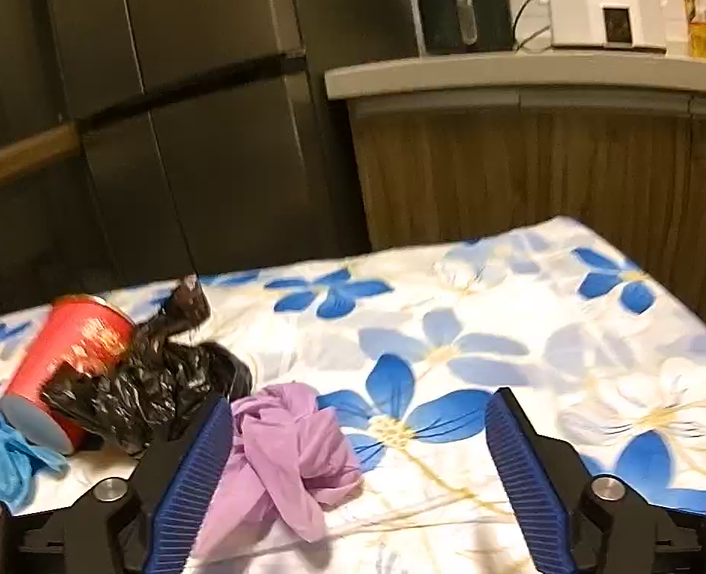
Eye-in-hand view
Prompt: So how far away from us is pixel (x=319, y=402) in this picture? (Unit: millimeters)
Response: approximately 230 mm

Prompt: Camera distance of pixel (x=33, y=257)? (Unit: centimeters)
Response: approximately 103.7 cm

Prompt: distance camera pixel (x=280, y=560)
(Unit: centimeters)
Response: approximately 14.9 cm

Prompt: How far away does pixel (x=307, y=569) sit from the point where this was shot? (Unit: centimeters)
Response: approximately 14.4 cm

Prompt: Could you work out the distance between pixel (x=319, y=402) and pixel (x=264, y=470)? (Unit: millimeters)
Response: approximately 75 mm

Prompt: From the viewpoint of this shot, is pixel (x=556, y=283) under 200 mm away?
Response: no

